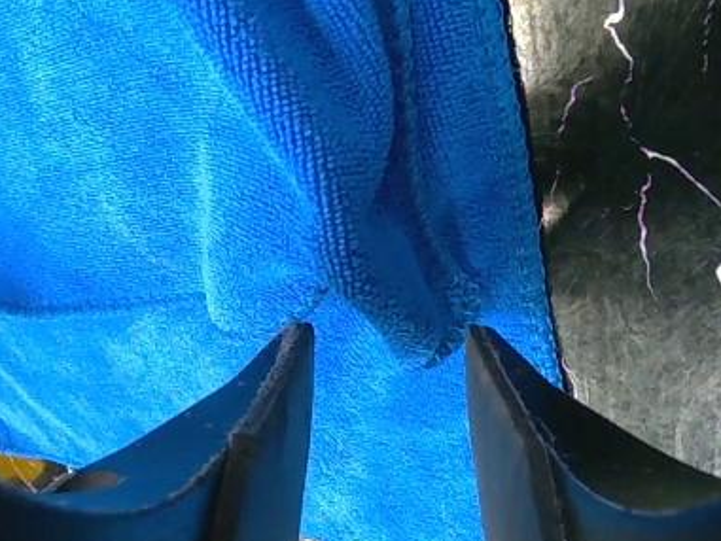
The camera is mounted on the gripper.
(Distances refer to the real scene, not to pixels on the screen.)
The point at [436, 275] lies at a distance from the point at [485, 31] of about 53 mm.
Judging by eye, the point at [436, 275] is 158 mm from the camera.
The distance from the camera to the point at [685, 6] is 110 mm.
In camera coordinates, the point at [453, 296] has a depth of 161 mm.
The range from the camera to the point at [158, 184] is 193 mm.
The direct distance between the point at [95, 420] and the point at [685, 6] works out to 258 mm.
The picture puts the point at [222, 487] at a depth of 76 mm.
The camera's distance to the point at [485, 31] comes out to 128 mm.
